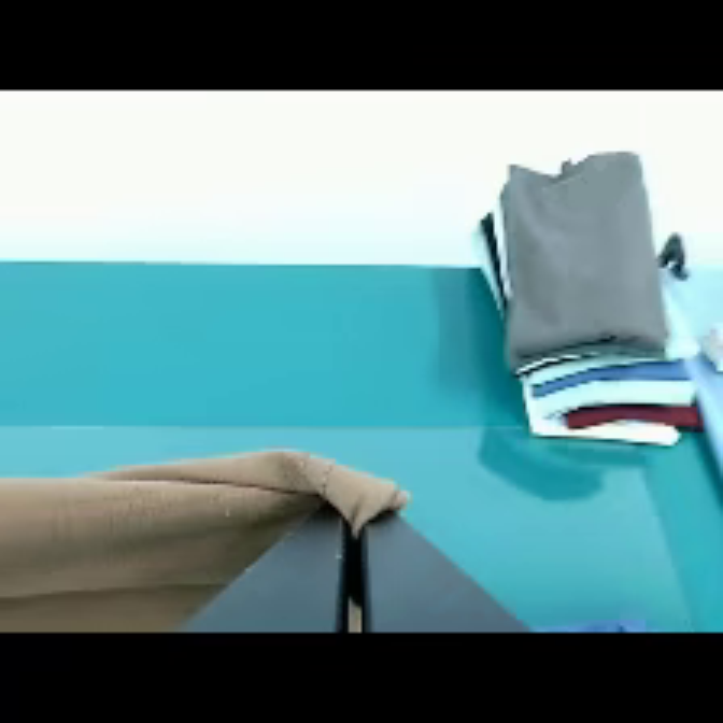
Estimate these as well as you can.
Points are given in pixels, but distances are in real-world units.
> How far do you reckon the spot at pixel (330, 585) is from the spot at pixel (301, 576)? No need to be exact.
~5 millimeters
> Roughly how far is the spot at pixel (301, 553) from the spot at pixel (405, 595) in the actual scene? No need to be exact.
~25 millimeters
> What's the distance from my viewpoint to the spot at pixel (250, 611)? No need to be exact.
~108 millimeters
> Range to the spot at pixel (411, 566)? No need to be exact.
~127 millimeters
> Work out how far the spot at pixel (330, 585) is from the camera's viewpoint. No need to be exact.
~119 millimeters
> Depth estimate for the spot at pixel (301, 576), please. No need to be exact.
~121 millimeters
